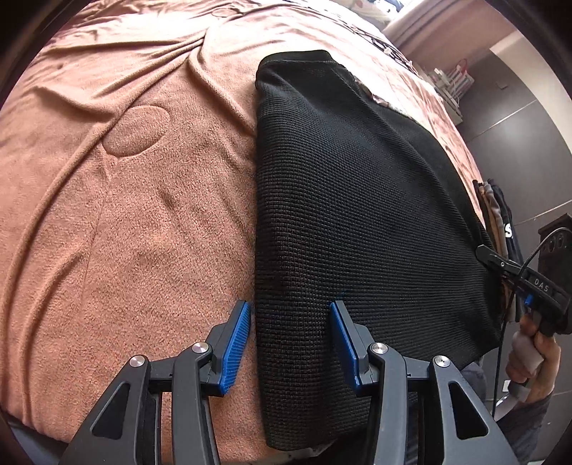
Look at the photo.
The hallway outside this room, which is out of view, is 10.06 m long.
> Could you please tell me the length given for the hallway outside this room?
10.06 m
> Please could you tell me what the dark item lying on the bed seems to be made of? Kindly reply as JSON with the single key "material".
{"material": "knitted fabric"}
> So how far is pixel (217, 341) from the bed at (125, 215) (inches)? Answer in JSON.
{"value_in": 3.6}
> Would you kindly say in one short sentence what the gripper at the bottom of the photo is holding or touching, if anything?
The gripper does not appear to be holding anything, though its blue-tipped fingers are over the dark cloth and the bedspread.
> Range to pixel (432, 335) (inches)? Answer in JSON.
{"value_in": 5.8}
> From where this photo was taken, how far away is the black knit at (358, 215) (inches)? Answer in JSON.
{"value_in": 5.4}
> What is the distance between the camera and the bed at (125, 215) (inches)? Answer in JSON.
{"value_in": 4.1}
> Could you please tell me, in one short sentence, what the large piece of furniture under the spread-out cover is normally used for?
It is normally used for sleeping or resting on.
